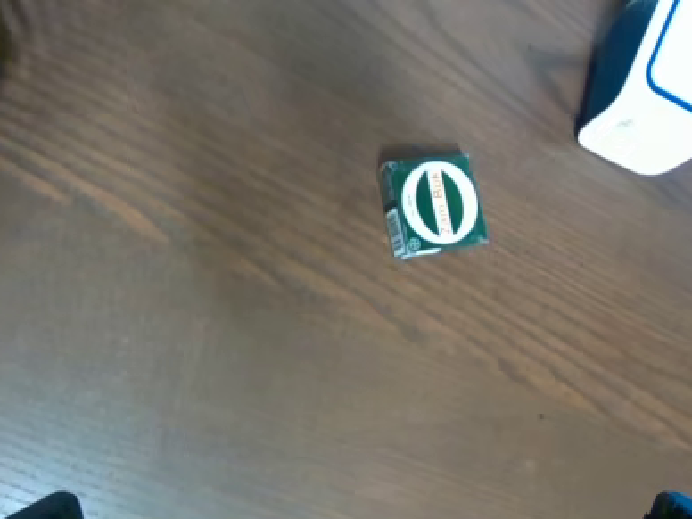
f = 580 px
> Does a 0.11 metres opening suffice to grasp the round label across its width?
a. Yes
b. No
a
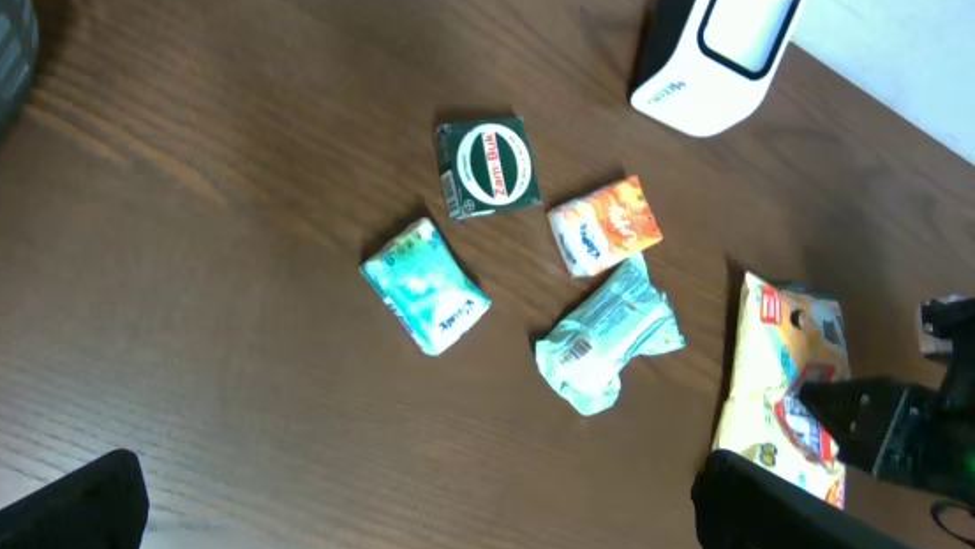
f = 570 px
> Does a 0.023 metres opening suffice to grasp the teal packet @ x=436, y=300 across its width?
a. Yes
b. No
b
